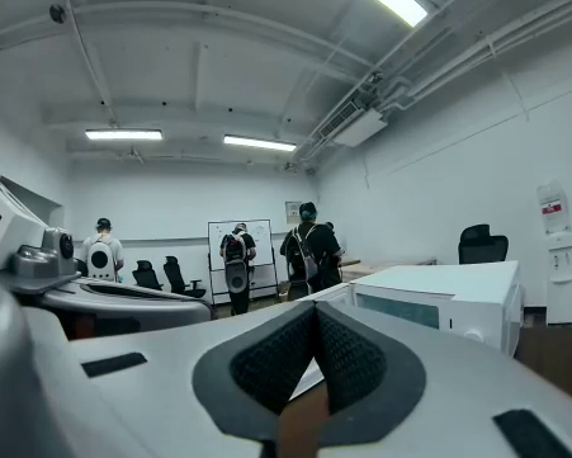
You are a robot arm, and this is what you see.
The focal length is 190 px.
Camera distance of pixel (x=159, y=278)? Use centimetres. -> 352.5
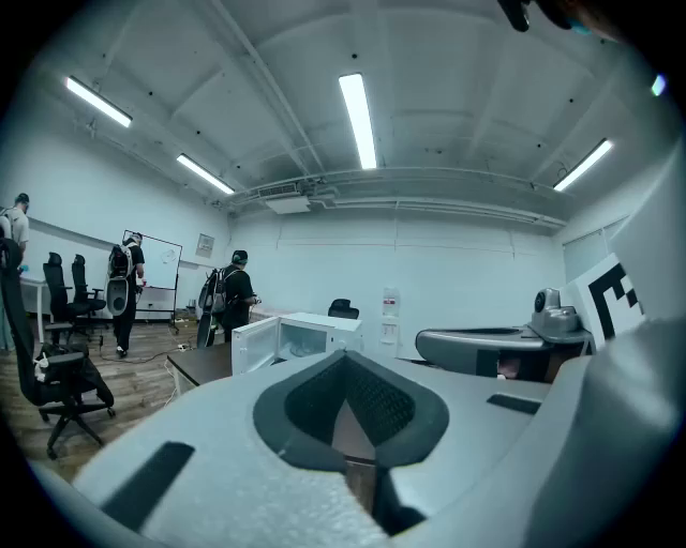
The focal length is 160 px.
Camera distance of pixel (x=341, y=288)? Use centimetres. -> 301.4
